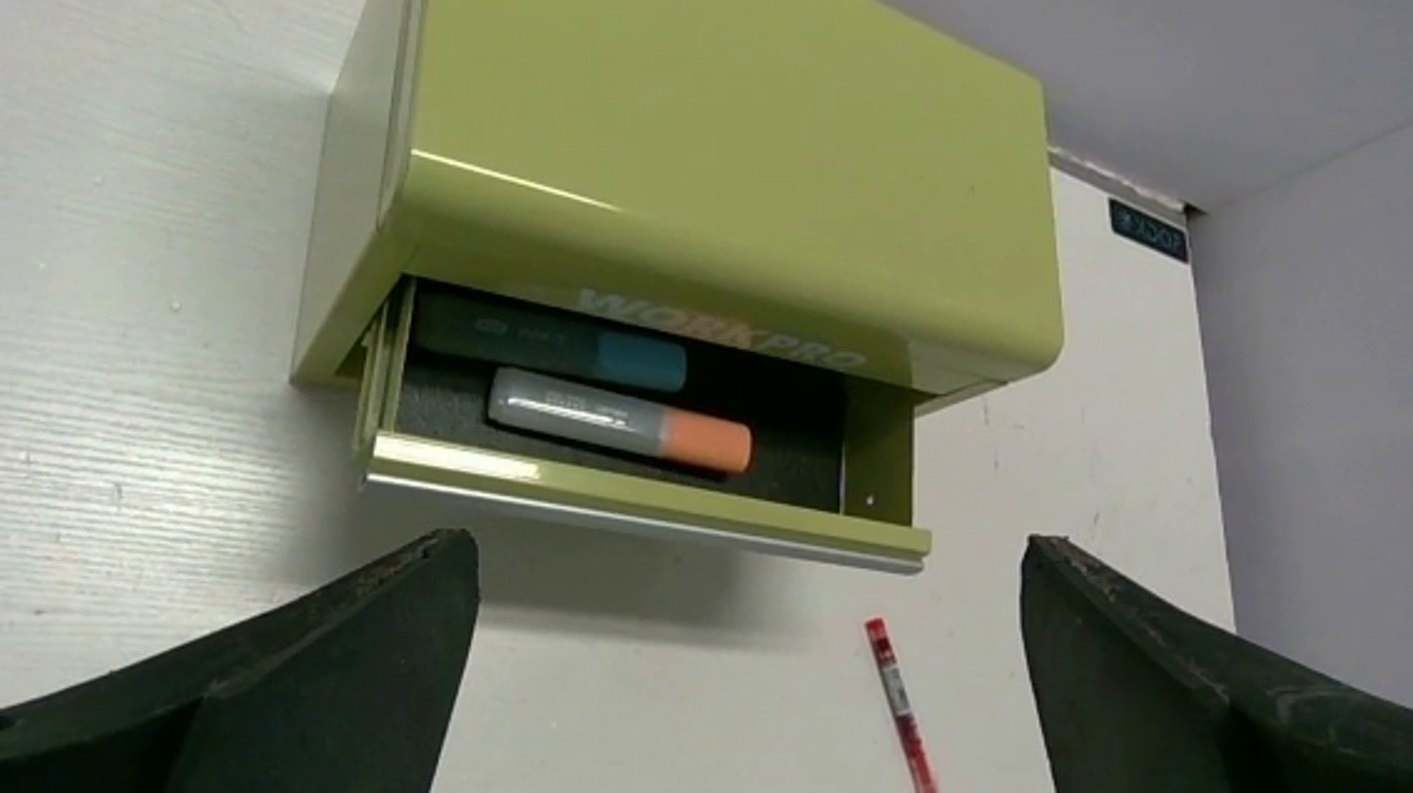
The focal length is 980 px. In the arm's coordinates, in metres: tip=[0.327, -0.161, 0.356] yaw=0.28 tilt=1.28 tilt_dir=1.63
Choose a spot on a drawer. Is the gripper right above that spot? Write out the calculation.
Drawer: at (816, 475)
Going straight down, the gripper lands at: (300, 688)
Gap right in the picture ~ 0.204 m
Gap up in the picture ~ 0.108 m
Picture right, in the arm's axes = (cos(yaw), sin(yaw)) = (cos(0.28), sin(0.28)) = (0.961, 0.276)
Picture up, in the arm's axes = (-sin(yaw), cos(yaw)) = (-0.276, 0.961)
Move = gap right * picture right + gap up * picture up = 0.204 * (0.961, 0.276) + 0.108 * (-0.276, 0.961) = (0.166, 0.160) m
Target = tip + move = (0.327, -0.161) + (0.166, 0.160) = (0.493, -0.001) m
Length of the move = sqrt(0.166**2 + 0.160**2) = 0.231 m
Lined up (within 0.02 m)? 0.231 >= 0.02, so no
